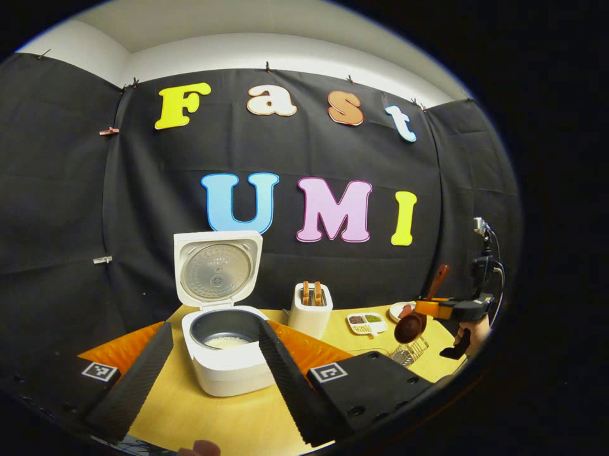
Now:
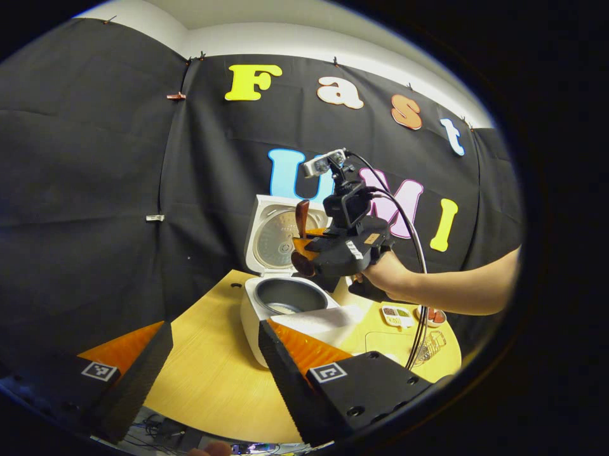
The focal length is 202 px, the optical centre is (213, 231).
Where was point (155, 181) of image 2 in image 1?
[97, 222]
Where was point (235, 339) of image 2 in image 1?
[184, 370]
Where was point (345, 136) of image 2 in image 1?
[279, 147]
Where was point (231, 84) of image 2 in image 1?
[161, 111]
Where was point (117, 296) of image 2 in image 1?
[82, 337]
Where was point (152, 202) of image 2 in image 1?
[98, 245]
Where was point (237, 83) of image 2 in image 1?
[166, 109]
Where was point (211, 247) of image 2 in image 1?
[163, 282]
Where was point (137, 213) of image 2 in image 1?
[84, 257]
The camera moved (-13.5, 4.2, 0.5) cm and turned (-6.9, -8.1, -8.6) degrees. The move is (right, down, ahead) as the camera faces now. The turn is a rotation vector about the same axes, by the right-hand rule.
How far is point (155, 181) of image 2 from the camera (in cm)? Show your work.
Match in image 1: (97, 222)
Lens distortion: too large to triangulate
Depth ≈ 91.6 cm
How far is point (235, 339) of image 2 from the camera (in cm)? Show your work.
Match in image 1: (184, 370)
Lens distortion: too large to triangulate
Depth ≈ 47.8 cm
